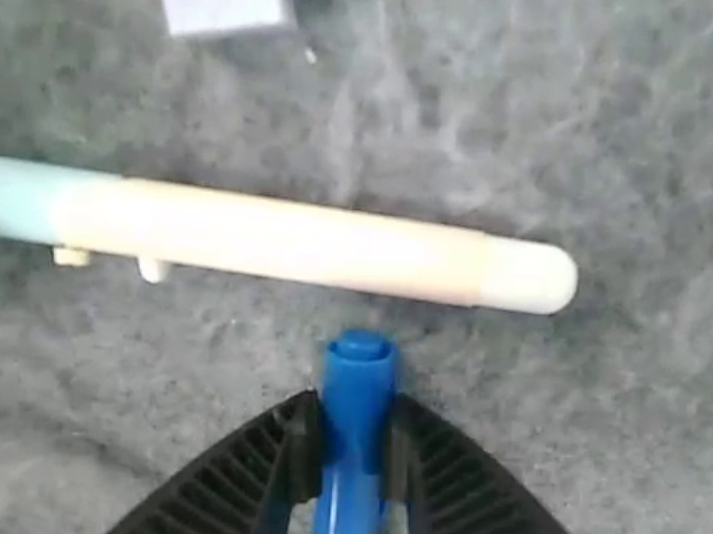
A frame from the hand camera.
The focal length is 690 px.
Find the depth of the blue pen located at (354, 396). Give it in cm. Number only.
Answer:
11.7
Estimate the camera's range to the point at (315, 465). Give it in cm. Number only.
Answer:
11.7
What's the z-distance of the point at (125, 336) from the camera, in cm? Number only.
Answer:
12.5
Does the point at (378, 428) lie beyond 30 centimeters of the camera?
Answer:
no
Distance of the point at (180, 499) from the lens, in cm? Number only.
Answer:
9.9
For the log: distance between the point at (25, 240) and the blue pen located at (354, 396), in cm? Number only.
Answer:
6.2
